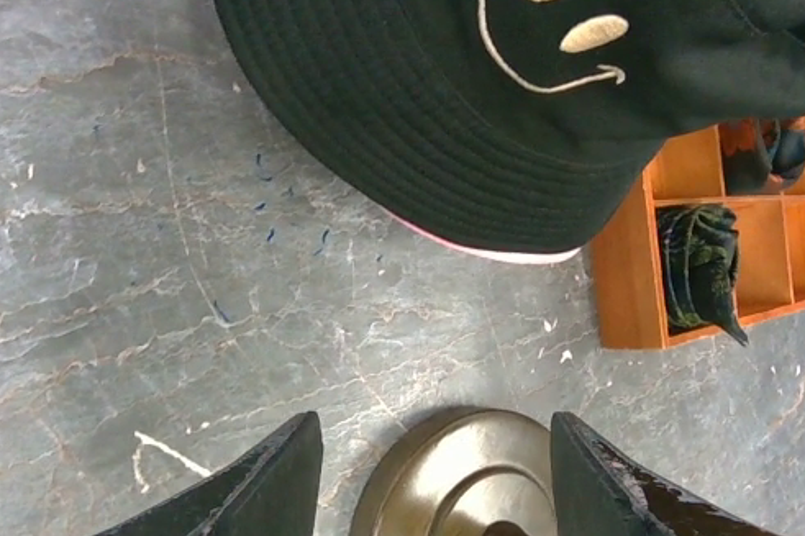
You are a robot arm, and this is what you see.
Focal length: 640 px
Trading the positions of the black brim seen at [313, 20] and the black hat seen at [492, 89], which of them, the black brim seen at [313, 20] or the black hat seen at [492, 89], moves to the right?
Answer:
The black brim.
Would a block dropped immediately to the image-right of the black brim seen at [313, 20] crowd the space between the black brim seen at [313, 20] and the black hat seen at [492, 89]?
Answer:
Yes.
